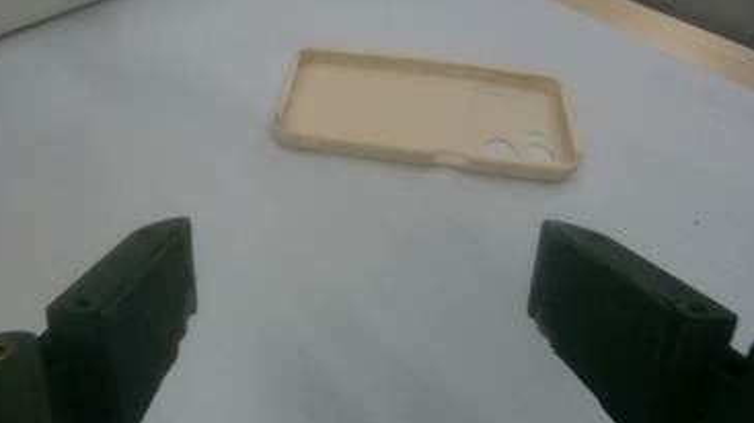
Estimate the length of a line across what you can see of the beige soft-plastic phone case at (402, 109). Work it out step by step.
True span ≈ 16.5 cm
Endpoints: (286, 94), (573, 131)
Span in the image = sqrt((573 - 286)^2 + (131 - 94)^2) = 289 px
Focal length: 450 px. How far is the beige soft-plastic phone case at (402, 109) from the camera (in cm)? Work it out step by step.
Depth = focal length * true span / span in the image = 450 * 16.5 / 289 = 25.7 cm
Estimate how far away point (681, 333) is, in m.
0.064
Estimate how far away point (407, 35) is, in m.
0.307
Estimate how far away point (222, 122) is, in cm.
25.7
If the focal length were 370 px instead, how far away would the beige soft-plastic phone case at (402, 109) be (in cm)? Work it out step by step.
Depth = focal length * true span / span in the image = 370 * 16.5 / 289 = 21.1 cm
